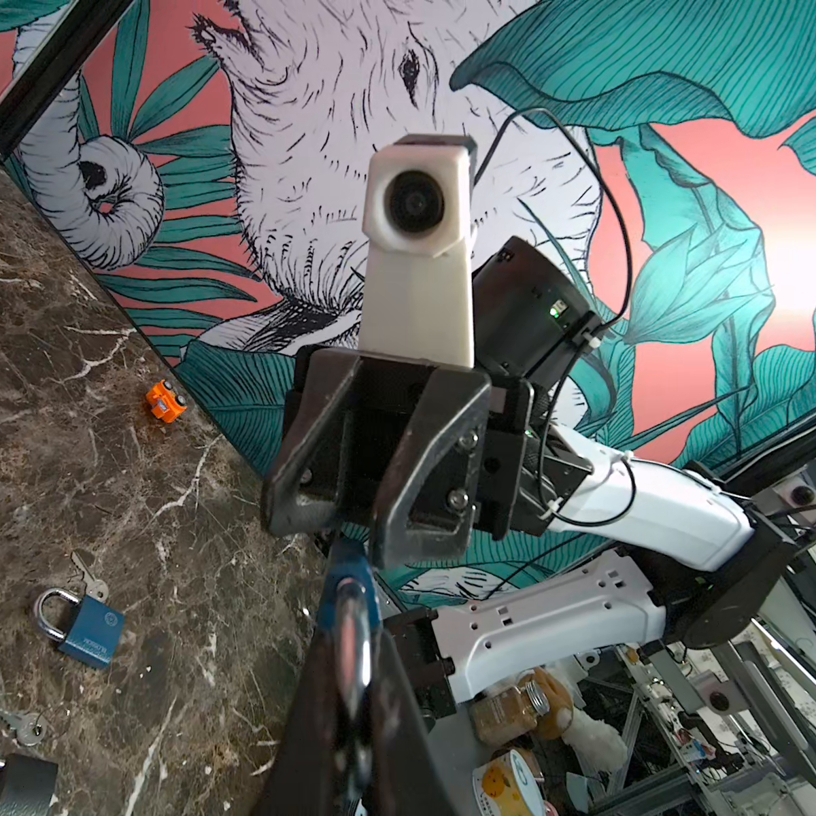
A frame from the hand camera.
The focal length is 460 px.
Looking at the gripper, you'd find the silver key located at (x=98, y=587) off to the left in this shot.
From the camera's view, the blue metal padlock is located, with respect to the hand, on the left.
